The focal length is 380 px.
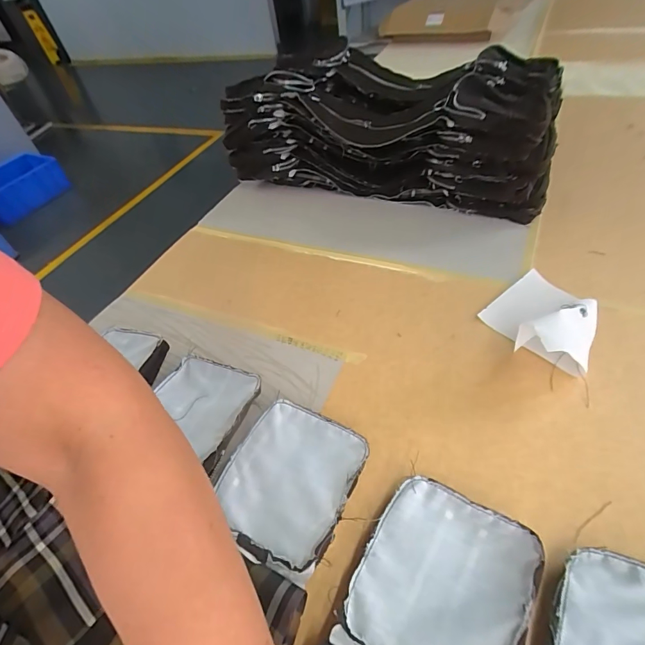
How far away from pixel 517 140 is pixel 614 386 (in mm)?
332

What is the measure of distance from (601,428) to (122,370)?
409 mm

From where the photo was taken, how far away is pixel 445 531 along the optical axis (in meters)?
0.310

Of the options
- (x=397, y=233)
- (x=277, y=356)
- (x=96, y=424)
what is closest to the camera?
(x=96, y=424)

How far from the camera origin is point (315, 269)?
0.564 m

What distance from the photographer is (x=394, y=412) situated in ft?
1.304

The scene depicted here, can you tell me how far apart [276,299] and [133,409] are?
34.2cm

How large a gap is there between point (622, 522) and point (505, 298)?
0.251m

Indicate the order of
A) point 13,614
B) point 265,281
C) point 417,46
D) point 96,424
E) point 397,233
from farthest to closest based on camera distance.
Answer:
point 417,46 > point 397,233 > point 265,281 > point 13,614 > point 96,424

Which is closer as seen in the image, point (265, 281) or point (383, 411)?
point (383, 411)

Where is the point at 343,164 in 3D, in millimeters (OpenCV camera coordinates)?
(36, -272, 651)

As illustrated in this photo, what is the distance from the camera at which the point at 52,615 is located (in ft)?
1.000

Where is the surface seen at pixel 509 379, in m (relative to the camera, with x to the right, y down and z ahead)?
(0.201, 0.061, 0.407)

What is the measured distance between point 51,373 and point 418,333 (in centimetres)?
37.5

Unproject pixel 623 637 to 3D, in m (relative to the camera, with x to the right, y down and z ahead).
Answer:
(0.198, 0.208, 0.250)

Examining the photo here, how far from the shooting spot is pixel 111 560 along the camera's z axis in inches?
7.25

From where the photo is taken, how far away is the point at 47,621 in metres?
0.301

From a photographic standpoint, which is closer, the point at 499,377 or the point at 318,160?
the point at 499,377

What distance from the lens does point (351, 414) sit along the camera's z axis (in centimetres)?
40.3

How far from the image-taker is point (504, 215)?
57.5cm

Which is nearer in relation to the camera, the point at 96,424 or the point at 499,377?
the point at 96,424

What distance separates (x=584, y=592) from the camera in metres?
0.269

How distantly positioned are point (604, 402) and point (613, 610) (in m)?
0.183
